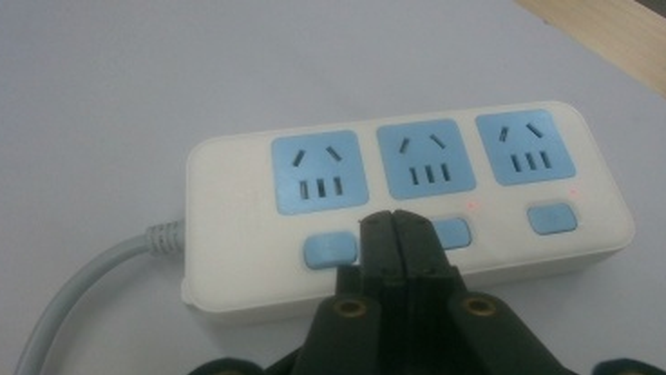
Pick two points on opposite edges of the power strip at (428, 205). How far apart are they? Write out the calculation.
Physical size ≈ 16.4 cm
Opposite edges: (187, 234), (614, 183)
Size in pixels = √((614 − 187)² + (234 − 183)²) = 430 px
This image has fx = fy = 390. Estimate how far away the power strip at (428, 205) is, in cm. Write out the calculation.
Depth = focal length × physical size / size in pixels = 390 × 16.4 / 430 = 14.9 cm
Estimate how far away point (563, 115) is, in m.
0.17
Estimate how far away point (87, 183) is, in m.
0.18
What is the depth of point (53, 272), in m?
0.16
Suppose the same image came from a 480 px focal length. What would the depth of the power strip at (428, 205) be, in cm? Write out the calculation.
Depth = focal length × physical size / size in pixels = 480 × 16.4 / 430 = 18.3 cm
